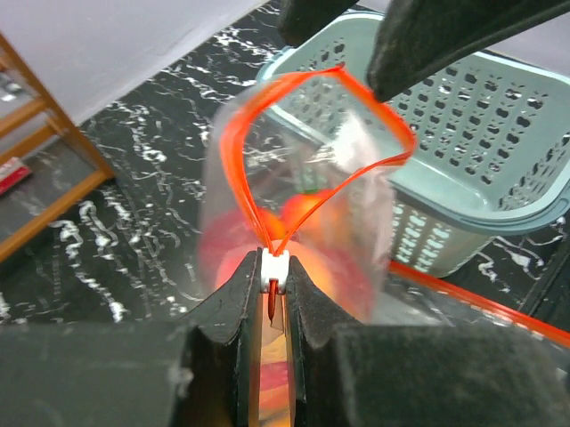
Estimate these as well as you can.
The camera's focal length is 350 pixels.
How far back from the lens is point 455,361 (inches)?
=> 1.2 inches
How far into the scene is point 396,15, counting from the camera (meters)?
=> 0.100 meters
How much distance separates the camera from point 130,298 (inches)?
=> 17.0 inches
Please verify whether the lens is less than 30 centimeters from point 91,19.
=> no
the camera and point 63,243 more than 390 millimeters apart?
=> yes
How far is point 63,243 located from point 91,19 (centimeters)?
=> 37.7 centimeters
